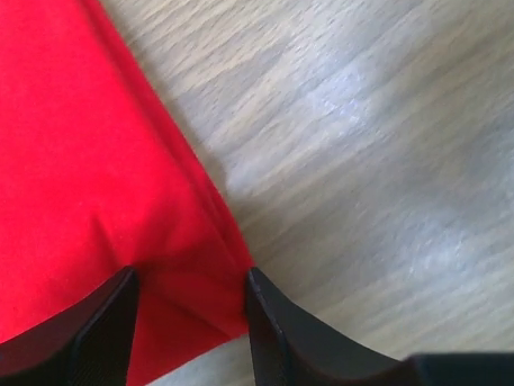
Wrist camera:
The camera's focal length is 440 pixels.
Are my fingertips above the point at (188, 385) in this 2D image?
yes
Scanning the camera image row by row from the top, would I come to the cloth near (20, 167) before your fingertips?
yes
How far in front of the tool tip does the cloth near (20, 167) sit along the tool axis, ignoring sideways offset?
34 mm
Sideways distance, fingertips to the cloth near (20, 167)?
60 mm left
